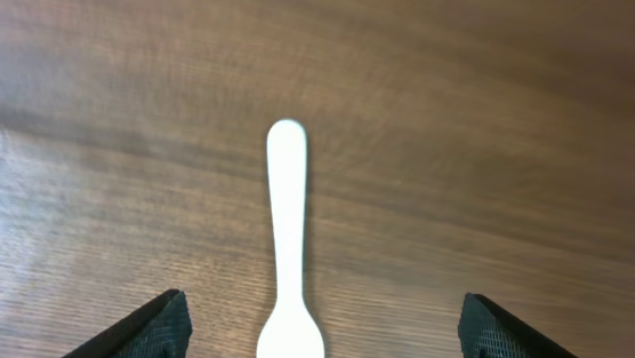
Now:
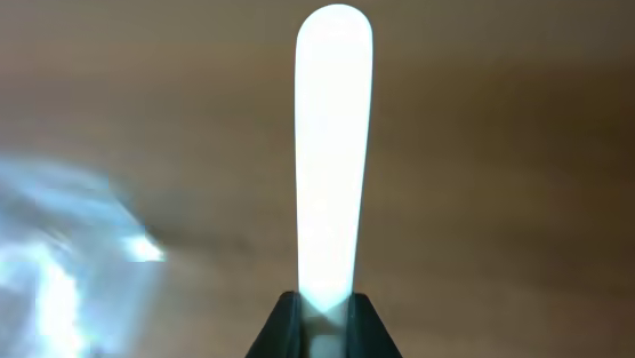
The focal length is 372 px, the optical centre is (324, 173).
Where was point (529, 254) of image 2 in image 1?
[489, 232]
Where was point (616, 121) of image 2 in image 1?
[588, 101]
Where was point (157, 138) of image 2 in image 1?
[44, 33]
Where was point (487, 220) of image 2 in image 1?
[450, 190]
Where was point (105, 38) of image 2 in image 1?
out of view
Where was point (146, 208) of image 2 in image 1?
[21, 127]
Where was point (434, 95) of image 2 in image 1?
[410, 39]
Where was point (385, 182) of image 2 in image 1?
[343, 133]
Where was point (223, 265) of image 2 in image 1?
[126, 213]
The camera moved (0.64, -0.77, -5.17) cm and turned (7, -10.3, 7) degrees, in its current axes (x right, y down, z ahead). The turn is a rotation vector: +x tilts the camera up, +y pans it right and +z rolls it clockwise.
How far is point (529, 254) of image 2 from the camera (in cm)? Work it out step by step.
Same point in image 1: (489, 232)
Lens distortion: small
Without the rotation = (489, 232) rotated by (-7, 10.3, -7) degrees = (593, 261)
Disparity in x = 593 - 529 = 64 px
Pixels from centre = 593 - 324 = 269 px
Depth = (focal length * move right - pixels from centre * move ahead) / disparity = (372 * 0.64 - 269 * (-5.17)) / 64 = (238.08 - (-1390.73)) / 64 = 1628.81 / 64 = 25.5 cm
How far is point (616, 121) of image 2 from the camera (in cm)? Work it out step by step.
Same point in image 1: (588, 101)
Lens distortion: small
Without the rotation = (588, 101) rotated by (-7, 10.3, -7) degrees = (686, 99)
Disparity in x = 686 - 616 = 70 px
Pixels from centre = 686 - 324 = 362 px
Depth = (focal length * move right - pixels from centre * move ahead) / disparity = (372 * 0.64 - 362 * (-5.17)) / 70 = (238.08 - (-1871.54)) / 70 = 2109.62 / 70 = 30.1 cm
